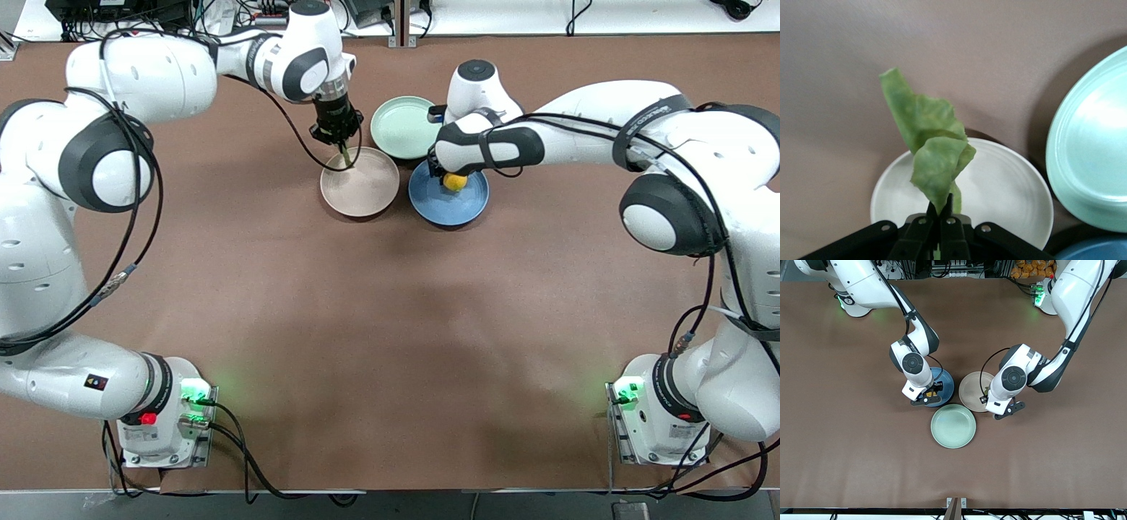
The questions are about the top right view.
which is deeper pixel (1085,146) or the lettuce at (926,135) pixel (1085,146)
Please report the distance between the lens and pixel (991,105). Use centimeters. 21.4
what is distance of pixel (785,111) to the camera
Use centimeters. 22.5
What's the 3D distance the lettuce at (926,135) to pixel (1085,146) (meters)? 0.168
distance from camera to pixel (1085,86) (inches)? 7.3
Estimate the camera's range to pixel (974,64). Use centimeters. 20.3
